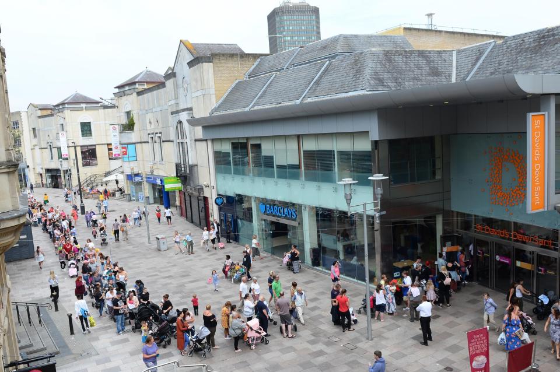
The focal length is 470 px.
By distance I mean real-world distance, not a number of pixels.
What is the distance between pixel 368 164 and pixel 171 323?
9539mm

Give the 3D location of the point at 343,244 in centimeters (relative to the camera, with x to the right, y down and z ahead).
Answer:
(283, 262, 2108)

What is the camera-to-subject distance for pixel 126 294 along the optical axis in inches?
778

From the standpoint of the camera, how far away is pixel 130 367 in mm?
14047

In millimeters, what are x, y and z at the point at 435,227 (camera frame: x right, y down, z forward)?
(6614, 1750, 20078)

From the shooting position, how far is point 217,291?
20.7m

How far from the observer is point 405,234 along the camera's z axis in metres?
19.3

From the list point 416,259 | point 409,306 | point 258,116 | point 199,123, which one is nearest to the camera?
point 409,306

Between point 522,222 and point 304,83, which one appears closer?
point 522,222

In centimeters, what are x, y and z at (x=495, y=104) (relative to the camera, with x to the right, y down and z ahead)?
(789, -300, 1728)

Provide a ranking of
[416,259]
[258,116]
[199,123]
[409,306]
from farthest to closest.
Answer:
[199,123] → [258,116] → [416,259] → [409,306]

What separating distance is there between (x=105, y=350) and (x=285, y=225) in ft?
39.0

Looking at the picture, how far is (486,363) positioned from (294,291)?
271 inches

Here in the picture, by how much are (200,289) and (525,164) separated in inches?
556

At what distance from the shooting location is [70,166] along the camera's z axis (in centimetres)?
6688

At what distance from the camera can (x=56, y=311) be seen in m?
19.8

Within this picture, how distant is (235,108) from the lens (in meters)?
29.3

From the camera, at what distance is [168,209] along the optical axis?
40.6m

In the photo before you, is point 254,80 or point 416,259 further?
point 254,80

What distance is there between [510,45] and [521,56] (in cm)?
145

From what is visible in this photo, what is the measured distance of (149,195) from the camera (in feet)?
165

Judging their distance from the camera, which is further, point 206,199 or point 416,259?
point 206,199

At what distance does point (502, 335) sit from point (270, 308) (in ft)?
26.3
